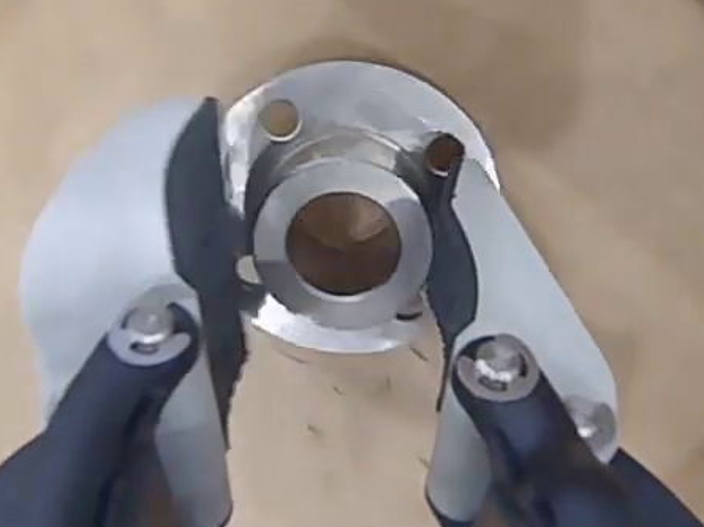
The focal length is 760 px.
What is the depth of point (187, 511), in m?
0.090
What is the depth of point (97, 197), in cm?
10.8
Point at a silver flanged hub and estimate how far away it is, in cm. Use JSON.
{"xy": [336, 155], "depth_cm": 12.5}
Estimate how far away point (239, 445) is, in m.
0.169
